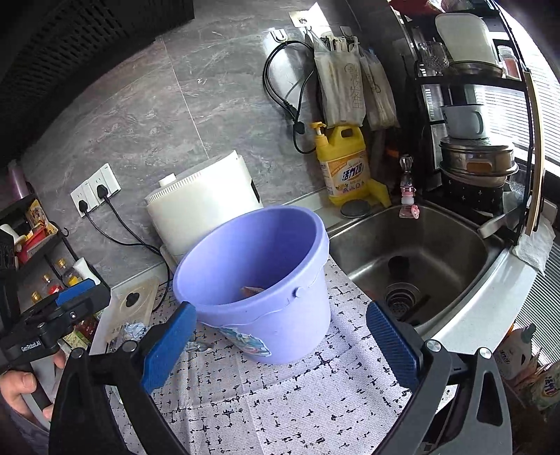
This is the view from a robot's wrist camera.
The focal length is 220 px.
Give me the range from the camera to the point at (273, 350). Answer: Depth: 23.2cm.
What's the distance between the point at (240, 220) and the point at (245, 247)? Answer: Looks like 4.6cm.
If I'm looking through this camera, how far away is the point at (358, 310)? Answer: Somewhere near 30.7cm.
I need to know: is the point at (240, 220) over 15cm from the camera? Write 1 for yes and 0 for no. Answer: 1
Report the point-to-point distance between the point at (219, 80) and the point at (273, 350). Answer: About 58.0cm, straight-line.
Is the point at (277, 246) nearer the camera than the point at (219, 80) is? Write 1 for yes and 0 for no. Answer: 1
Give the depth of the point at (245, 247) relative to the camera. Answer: Estimated at 34.2cm.
